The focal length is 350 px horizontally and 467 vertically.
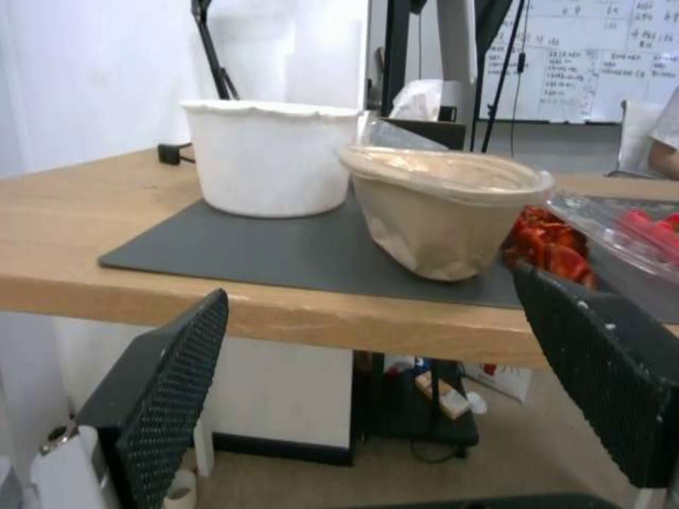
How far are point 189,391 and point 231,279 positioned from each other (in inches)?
7.45

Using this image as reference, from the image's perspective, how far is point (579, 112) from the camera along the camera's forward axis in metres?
2.397

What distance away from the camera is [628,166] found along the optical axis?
5.729ft

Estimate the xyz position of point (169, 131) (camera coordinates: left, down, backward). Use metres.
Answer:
(0.437, -0.243, -0.881)

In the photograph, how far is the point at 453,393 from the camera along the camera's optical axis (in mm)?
1268

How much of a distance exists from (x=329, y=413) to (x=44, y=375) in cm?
86.4

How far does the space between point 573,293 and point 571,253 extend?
7.58 inches

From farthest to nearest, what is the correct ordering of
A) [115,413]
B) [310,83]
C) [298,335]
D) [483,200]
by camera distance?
[310,83] → [298,335] → [483,200] → [115,413]

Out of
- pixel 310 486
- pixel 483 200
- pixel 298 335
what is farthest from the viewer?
pixel 310 486

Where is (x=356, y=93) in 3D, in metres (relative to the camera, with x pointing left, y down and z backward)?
(-0.041, -0.284, -0.793)

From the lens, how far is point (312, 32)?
77.9cm

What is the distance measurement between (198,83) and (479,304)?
0.820 m

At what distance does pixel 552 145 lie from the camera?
262.7 centimetres

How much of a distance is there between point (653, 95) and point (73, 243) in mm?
3222

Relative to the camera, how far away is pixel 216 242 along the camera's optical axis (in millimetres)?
337

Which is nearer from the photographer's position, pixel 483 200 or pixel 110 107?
pixel 483 200

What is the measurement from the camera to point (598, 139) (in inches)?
101.45

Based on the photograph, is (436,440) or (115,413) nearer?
(115,413)

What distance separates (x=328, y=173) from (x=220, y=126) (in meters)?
0.125

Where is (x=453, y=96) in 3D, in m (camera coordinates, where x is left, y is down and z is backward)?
(-0.854, -0.907, -2.572)

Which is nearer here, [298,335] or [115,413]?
[115,413]

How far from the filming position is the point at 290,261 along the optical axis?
30.8cm

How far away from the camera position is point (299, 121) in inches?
14.16
